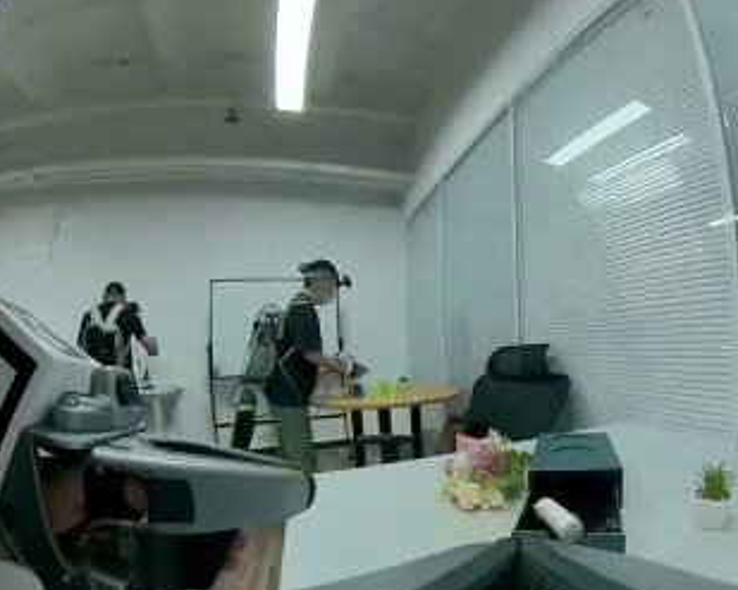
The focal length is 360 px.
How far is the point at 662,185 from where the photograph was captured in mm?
874

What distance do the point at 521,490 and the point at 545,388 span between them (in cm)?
86.6

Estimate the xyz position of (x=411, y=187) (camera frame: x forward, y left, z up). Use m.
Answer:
(3.818, -0.401, 1.117)

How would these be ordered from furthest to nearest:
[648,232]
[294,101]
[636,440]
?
1. [294,101]
2. [648,232]
3. [636,440]

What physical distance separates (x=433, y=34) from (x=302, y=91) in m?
1.172

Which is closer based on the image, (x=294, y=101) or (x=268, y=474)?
(x=268, y=474)

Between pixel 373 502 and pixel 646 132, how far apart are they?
134.9cm

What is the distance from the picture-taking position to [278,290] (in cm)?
382.7

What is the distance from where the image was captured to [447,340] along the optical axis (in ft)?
8.865

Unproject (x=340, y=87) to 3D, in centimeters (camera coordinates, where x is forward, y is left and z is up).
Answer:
(362.2, 38.4, 204.0)

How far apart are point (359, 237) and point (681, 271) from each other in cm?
352.3

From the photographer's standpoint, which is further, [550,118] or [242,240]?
[242,240]

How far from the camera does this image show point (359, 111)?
3.246m

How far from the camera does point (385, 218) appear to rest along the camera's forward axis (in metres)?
4.195

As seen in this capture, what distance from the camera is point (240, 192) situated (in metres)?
4.106

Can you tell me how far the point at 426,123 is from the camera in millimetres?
3481

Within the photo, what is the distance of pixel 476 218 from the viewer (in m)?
2.286

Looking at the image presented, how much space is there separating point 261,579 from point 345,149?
3953mm

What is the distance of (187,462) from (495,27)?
2879mm

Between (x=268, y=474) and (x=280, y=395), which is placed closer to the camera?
(x=268, y=474)

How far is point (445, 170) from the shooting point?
2.863m

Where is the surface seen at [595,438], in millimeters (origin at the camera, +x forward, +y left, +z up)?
(579, -436, -283)

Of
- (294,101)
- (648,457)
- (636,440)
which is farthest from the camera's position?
(294,101)
